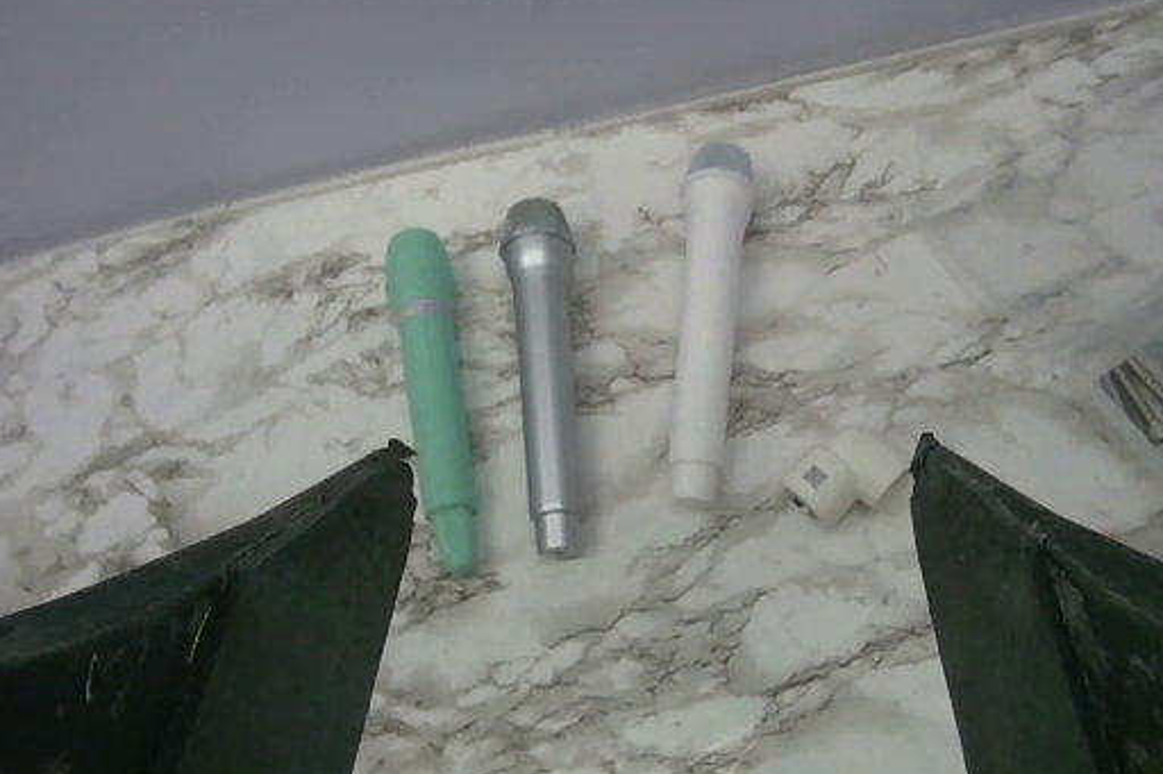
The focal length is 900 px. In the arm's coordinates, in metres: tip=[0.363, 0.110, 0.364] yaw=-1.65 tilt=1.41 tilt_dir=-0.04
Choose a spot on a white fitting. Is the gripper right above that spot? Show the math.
White fitting: at (855, 468)
Where the gripper would land: (849, 736)
Error right in the image ≈ 0.018 m
Error up in the image ≈ 0.125 m
Image right, in the arm's axes = (cos(yaw), sin(yaw)) = (cos(-1.65), sin(-1.65)) = (-0.079, -0.997)
Image up, in the arm's axes = (-sin(yaw), cos(yaw)) = (0.997, -0.079)
Move = error right × image right + error up × image up = 0.018 × (-0.079, -0.997) + 0.125 × (0.997, -0.079) = (0.123, -0.028) m
New position = tip + move = (0.363, 0.110) + (0.123, -0.028) = (0.486, 0.082) m
Length of the move = √(0.123² + (-0.028)²) = 0.126 m
Lined up (within 0.02 m)? 0.126 ≥ 0.02, so no
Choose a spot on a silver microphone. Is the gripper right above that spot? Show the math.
Silver microphone: at (537, 248)
Where the gripper would land: (849, 736)
Error right in the image ≈ -0.164 m
Error up in the image ≈ 0.289 m
Image right, in the arm's axes = (cos(yaw), sin(yaw)) = (cos(-1.65), sin(-1.65)) = (-0.079, -0.997)
Image up, in the arm's axes = (-sin(yaw), cos(yaw)) = (0.997, -0.079)
Move = error right × image right + error up × image up = -0.164 × (-0.079, -0.997) + 0.289 × (0.997, -0.079) = (0.301, 0.141) m
New position = tip + move = (0.363, 0.110) + (0.301, 0.141) = (0.664, 0.251) m
Length of the move = √(0.301² + 0.141²) = 0.332 m
Lined up (within 0.02 m)? 0.332 ≥ 0.02, so no
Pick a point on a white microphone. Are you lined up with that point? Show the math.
White microphone: at (718, 196)
Where the gripper would land: (849, 736)
Error right in the image ≈ -0.048 m
Error up in the image ≈ 0.316 m
Image right, in the arm's axes = (cos(yaw), sin(yaw)) = (cos(-1.65), sin(-1.65)) = (-0.079, -0.997)
Image up, in the arm's axes = (-sin(yaw), cos(yaw)) = (0.997, -0.079)
Move = error right × image right + error up × image up = -0.048 × (-0.079, -0.997) + 0.316 × (0.997, -0.079) = (0.319, 0.023) m
New position = tip + move = (0.363, 0.110) + (0.319, 0.023) = (0.682, 0.133) m
Length of the move = √(0.319² + 0.023²) = 0.320 m
Lined up (within 0.02 m)? 0.320 ≥ 0.02, so no
